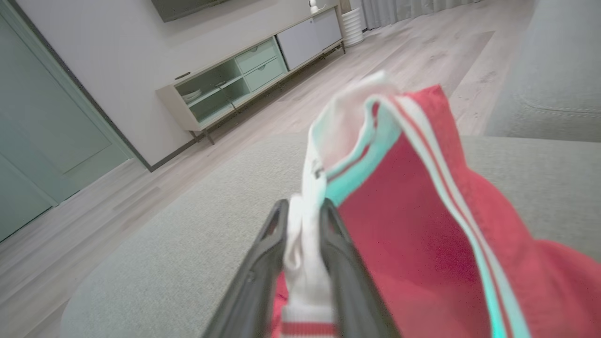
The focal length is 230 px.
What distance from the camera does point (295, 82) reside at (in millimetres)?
2426

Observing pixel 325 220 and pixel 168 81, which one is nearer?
pixel 325 220

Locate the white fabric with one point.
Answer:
(303, 253)

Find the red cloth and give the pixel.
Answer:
(403,202)

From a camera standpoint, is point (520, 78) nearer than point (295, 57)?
Yes

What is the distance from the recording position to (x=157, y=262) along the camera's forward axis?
0.932ft

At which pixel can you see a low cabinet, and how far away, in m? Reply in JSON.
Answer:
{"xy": [235, 80], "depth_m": 1.850}

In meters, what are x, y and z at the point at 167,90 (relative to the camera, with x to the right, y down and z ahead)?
(-0.938, -0.686, 1.608)

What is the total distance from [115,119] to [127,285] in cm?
183.0

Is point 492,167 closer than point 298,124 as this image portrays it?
Yes

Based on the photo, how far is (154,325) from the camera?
21.0cm

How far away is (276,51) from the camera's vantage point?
2.016 m

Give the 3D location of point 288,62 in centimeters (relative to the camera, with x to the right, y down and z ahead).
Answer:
(-11.3, -115.3, 211.3)

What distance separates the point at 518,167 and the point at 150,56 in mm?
2150

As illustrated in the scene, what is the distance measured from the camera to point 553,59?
13.73 inches

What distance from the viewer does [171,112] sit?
5.927 feet

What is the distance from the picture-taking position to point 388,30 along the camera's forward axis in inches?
109.70

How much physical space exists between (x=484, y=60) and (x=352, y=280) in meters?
1.687

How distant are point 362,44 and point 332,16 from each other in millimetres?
517

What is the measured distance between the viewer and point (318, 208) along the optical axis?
0.092 metres
